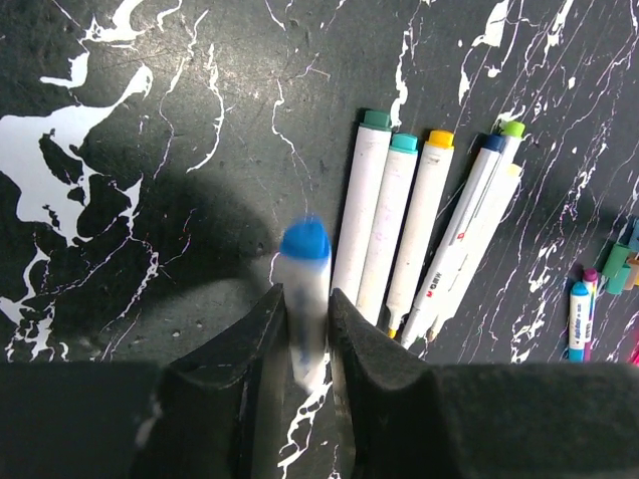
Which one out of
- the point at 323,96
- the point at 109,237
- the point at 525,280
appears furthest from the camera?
the point at 525,280

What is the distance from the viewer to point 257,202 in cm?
15.0

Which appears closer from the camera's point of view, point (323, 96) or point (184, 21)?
point (184, 21)

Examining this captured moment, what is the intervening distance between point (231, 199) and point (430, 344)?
17.4cm

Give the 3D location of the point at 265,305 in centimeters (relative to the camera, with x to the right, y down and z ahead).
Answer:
(-1.6, 1.9, 11.5)

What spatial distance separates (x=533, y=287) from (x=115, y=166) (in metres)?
0.297

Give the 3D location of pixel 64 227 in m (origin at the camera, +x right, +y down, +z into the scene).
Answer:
(-0.078, -0.004, 0.118)

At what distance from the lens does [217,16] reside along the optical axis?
11.8cm

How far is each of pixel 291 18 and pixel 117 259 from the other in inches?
3.89

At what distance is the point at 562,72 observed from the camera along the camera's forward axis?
0.217 m

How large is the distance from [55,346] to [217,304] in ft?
0.185

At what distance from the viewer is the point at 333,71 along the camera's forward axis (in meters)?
0.145

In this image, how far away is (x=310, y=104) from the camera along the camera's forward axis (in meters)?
0.145

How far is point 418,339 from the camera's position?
243 millimetres

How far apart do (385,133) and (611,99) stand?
0.198 metres

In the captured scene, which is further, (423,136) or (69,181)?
(423,136)

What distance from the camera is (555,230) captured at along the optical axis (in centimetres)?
28.4

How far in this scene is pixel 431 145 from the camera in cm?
17.7

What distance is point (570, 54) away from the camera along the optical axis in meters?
0.215

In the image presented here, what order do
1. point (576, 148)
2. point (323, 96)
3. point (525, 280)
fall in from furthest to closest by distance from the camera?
point (525, 280), point (576, 148), point (323, 96)

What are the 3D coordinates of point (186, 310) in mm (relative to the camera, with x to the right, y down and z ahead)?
(-51, 28, 151)

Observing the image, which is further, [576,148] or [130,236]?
[576,148]

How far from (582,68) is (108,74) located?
0.245 meters
